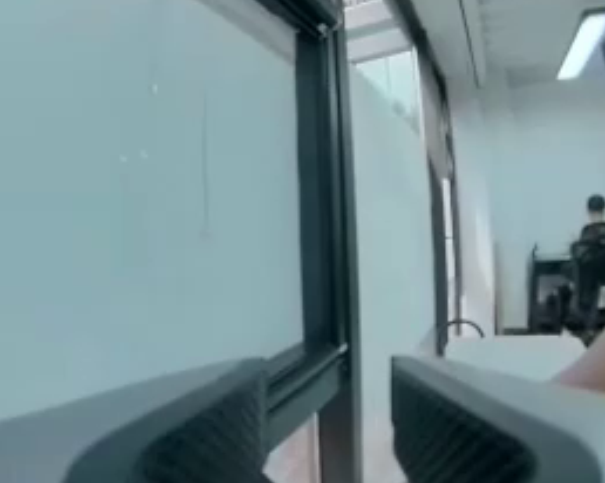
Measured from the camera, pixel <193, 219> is 45.1 cm away.
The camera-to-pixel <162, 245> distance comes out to 41.3 cm.
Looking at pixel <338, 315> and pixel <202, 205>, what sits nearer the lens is pixel <202, 205>.
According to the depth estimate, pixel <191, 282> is 45.2 cm from the camera.
